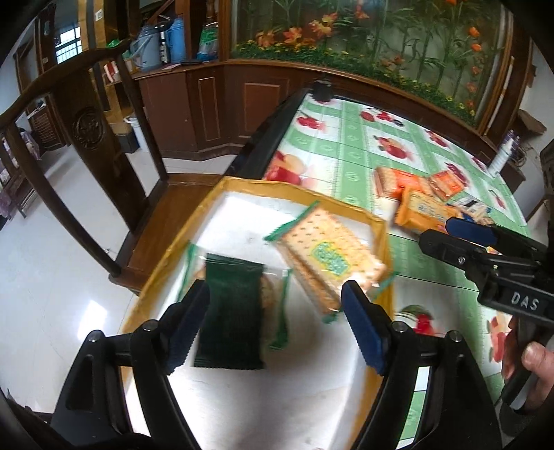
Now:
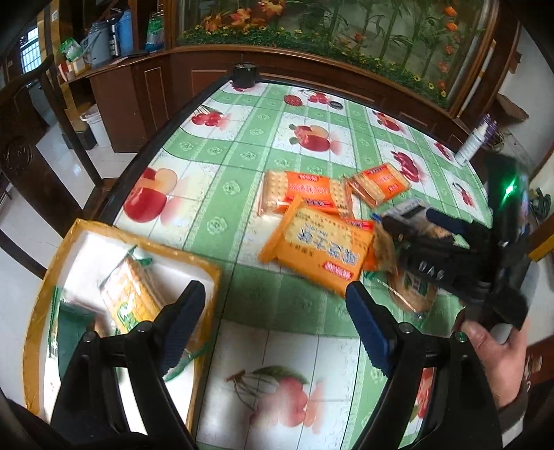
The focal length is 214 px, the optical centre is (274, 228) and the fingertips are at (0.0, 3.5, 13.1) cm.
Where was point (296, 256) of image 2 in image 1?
[421, 219]
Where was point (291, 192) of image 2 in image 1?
[399, 182]
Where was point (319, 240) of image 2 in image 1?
[430, 211]
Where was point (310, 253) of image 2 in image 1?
[428, 218]
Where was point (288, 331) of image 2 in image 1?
[416, 278]
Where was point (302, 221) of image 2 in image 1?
[417, 199]
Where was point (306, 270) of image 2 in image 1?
[428, 229]
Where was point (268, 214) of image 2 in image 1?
[385, 197]
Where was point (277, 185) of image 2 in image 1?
[389, 176]
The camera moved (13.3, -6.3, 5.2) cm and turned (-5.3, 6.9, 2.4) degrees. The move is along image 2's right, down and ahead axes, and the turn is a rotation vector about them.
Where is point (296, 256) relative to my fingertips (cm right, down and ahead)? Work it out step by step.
Same point in image 1: (421, 219)
Lens distortion: too large to triangulate
Estimated depth ≈ 18.4 cm
Right of the camera = (x − centre x) × depth ÷ focal length = (296 − 274) × 18.4 ÷ 214 = 1.9 cm
Down from the camera = (y − centre y) × depth ÷ focal length = (256 − 228) × 18.4 ÷ 214 = 2.4 cm
From the fingertips = (right, down, depth) − fingertips = (1.9, 2.4, 18.4) − (0.0, 3.5, 13.1) = (1.9, -1.1, 5.3) cm
Between the fingers? no
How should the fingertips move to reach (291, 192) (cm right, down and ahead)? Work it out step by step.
Same point in image 1: (399, 182)
Lens distortion: too large to triangulate
Estimated depth ≈ 24.1 cm
Right of the camera = (x − centre x) × depth ÷ focal length = (291 − 274) × 24.1 ÷ 214 = 1.9 cm
Down from the camera = (y − centre y) × depth ÷ focal length = (192 − 228) × 24.1 ÷ 214 = -4.1 cm
From the fingertips = (right, down, depth) − fingertips = (1.9, -4.1, 24.1) − (0.0, 3.5, 13.1) = (1.9, -7.6, 11.0) cm
Between the fingers? no
